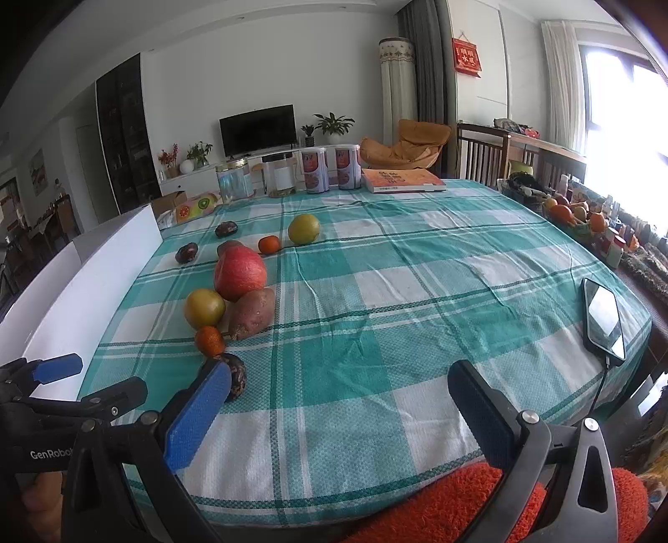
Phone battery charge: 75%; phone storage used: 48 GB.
Which of the point at column 408, row 86 and the point at column 252, row 244 is at the front, depth-wise? Tell me briefly.
Should be the point at column 252, row 244.
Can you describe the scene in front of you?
I'm looking across a table covered with a checked cloth, with fruit, a sweet potato, jars, cans and a phone on it. Behind it is a bright living room with a television, potted plants and a tan armchair. My gripper jaws are visible along the bottom of the view.
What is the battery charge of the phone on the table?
The phone's battery charge is 75%.
Which is further into the scene, the point at column 237, row 436 or the point at column 401, row 181? Tell me briefly.
Farther: the point at column 401, row 181
Where along the depth axis is the dark fruit at column 236, row 376, counting from the camera (millimetres)? Tell me briefly.
Roughly 192 millimetres from the viewpoint.
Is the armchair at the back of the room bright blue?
No, it's tan.
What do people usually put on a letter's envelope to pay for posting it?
A postage stamp.
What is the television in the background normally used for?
It's normally used for watching programmes and films.
